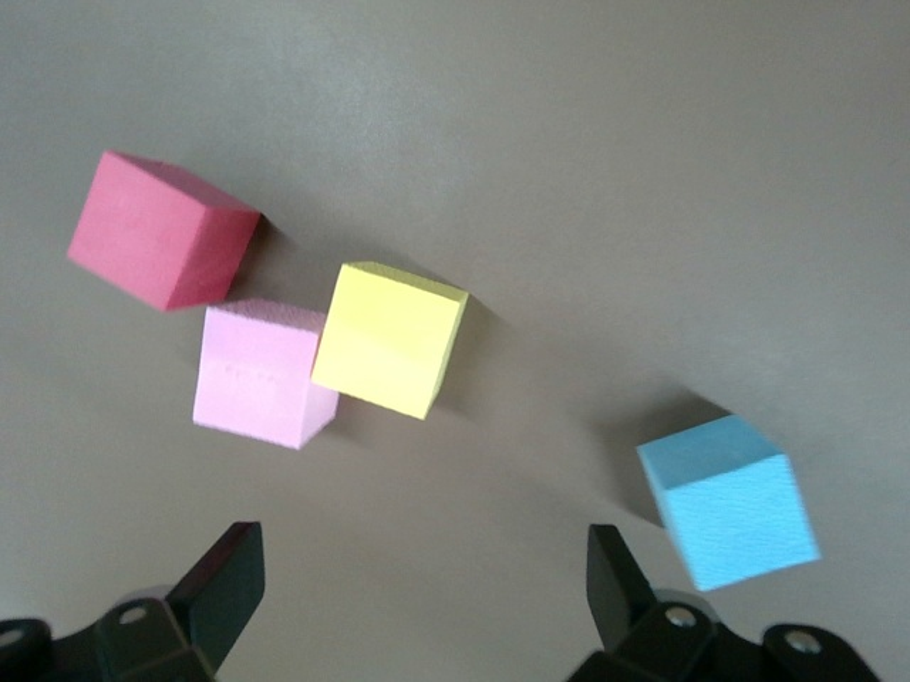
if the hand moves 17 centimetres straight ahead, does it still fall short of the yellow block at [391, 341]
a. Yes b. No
b
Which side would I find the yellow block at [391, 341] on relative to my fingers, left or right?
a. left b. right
a
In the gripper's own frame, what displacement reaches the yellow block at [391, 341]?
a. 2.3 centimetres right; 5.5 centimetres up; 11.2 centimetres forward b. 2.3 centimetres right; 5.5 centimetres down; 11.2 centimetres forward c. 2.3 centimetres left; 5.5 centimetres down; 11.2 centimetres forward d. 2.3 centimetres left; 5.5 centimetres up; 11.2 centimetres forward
d
